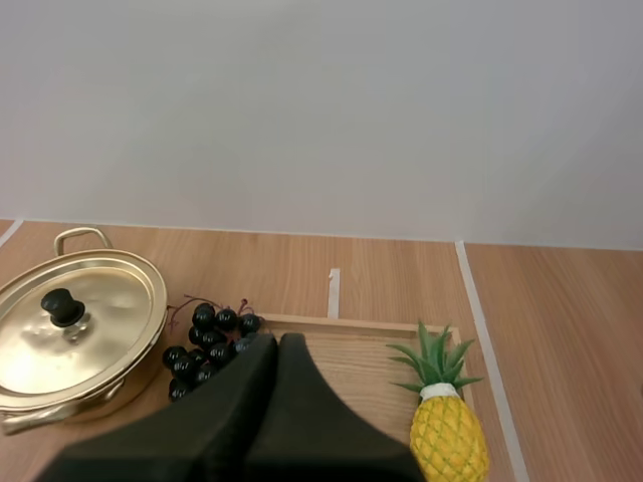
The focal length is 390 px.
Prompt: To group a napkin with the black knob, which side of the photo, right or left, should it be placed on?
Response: Left

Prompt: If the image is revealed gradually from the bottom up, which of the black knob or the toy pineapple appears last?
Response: The black knob

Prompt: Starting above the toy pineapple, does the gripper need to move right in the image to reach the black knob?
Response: No

